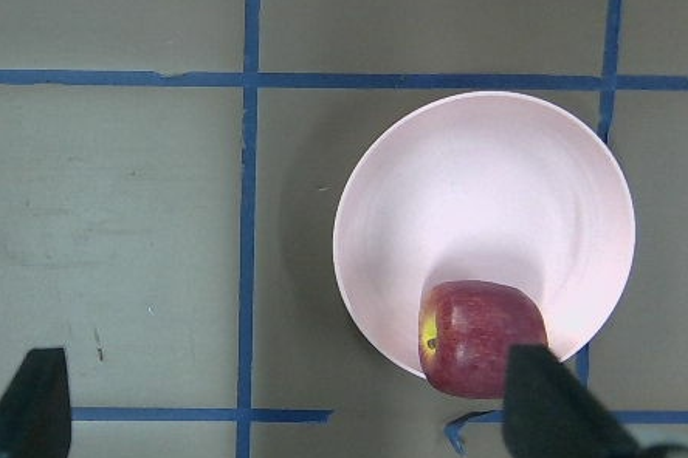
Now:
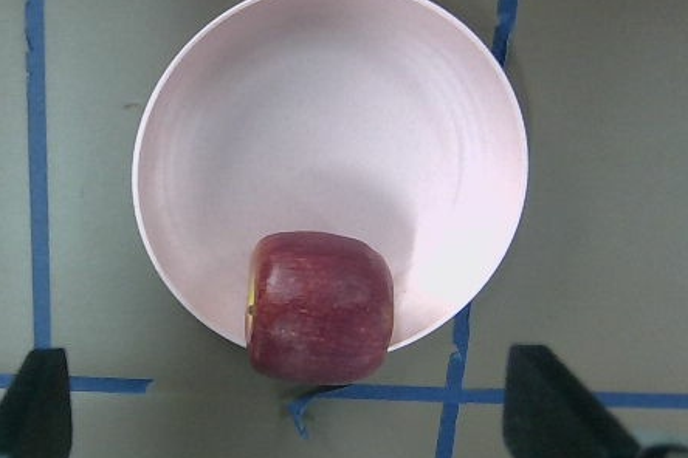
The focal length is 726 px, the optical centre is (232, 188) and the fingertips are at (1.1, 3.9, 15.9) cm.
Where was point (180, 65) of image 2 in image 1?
[369, 157]
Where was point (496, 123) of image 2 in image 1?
[607, 195]
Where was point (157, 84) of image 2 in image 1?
[352, 171]
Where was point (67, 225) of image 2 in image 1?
[268, 283]
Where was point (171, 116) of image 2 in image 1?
[358, 195]
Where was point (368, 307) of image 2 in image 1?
[530, 334]
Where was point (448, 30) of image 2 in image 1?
[568, 126]
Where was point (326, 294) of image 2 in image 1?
[500, 324]
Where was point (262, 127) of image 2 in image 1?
[425, 202]
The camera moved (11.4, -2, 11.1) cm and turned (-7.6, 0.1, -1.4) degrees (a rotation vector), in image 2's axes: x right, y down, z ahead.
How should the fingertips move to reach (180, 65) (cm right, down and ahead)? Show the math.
In image 1: (369, 157)
Lens distortion: small
With the camera's turn undone = (369, 157) rotated by (7.6, -0.1, 1.4) degrees = (372, 63)
Disparity in x = 372 - 180 = 192 px
Pixels from centre = 372 - 232 = 140 px
Depth = (focal length · move right - pixels from centre · move ahead) / disparity = (726 · 11.4 - 140 · 11.1) / 192 = (8276.4 - 1554) / 192 = 6722.4 / 192 = 35.0 cm
Right of the camera = (x - centre x) · depth / focal length = (180 - 232) · 35.0 / 726 = -2.5 cm
Down from the camera = (y - centre y) · depth / focal length = (65 - 188) · 35.0 / 726 = -5.9 cm
Offset = (right, down, depth) - fingertips = (-2.5, -5.9, 35.0) - (1.1, 3.9, 15.9) = (-3.6, -9.8, 19.1) cm
Between the fingers? no
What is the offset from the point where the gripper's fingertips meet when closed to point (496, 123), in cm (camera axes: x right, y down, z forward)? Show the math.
In image 1: (607, 195)
Lens distortion: small
With the camera's turn undone = (607, 195) rotated by (7.6, -0.1, 1.4) degrees = (609, 108)
Disparity in x = 609 - 496 = 113 px
Pixels from centre = 609 - 232 = 377 px
Depth = (focal length · move right - pixels from centre · move ahead) / disparity = (726 · 11.4 - 377 · 11.1) / 113 = (8276.4 - 4184.7) / 113 = 4091.7 / 113 = 36.2 cm
Right of the camera = (x - centre x) · depth / focal length = (496 - 232) · 36.2 / 726 = 13.2 cm
Down from the camera = (y - centre y) · depth / focal length = (123 - 188) · 36.2 / 726 = -3.2 cm
Offset = (right, down, depth) - fingertips = (13.2, -3.2, 36.2) - (1.1, 3.9, 15.9) = (12.1, -7.1, 20.3) cm
Between the fingers? no
